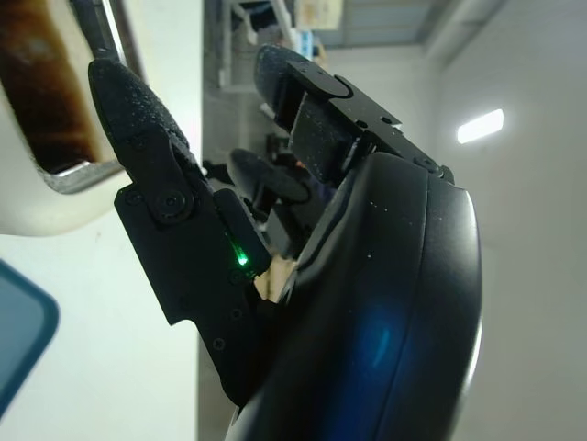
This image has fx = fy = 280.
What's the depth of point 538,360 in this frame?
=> 2.000 metres or so.
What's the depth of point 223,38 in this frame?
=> 2.228 metres or so.
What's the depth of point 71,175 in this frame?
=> 0.132 metres or so.
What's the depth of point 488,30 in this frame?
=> 2.738 metres or so.
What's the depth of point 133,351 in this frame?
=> 0.402 metres or so.
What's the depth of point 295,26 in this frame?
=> 1.335 metres or so.
